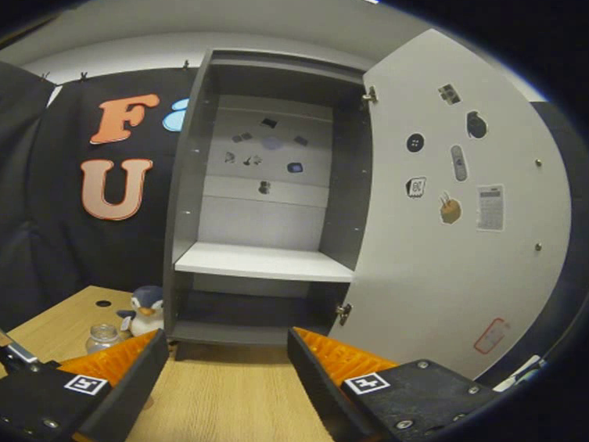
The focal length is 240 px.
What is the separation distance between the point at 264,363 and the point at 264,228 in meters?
0.456

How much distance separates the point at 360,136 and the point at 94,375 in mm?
664

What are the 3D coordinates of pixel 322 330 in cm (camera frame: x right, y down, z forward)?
(9.2, 31.6, 56.0)

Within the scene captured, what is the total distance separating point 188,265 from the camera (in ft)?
1.337

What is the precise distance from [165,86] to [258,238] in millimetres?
914

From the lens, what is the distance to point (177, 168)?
371mm

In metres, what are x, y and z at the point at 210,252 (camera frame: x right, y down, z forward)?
(-0.204, 0.086, 0.552)

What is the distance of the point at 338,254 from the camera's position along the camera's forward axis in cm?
62.6

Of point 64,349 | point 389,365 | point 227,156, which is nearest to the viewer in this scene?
point 389,365

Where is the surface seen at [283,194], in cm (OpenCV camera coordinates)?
(-3.2, -9.5, 74.9)

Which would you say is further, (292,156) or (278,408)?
(292,156)

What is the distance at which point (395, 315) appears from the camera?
1.098 ft

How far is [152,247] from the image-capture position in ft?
2.763

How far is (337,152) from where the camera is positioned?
70.7 cm

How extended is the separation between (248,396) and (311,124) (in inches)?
35.69

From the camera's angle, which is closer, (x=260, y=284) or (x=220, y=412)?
(x=220, y=412)

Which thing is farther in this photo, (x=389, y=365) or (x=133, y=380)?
(x=389, y=365)

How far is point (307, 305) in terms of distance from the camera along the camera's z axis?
2.374ft

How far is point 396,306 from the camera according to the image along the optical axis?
342 mm

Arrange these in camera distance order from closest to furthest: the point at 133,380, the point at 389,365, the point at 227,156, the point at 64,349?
the point at 133,380 → the point at 389,365 → the point at 64,349 → the point at 227,156

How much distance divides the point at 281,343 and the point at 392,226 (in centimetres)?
37.4

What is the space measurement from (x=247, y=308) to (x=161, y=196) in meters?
0.616

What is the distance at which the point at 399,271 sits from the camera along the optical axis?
0.360m
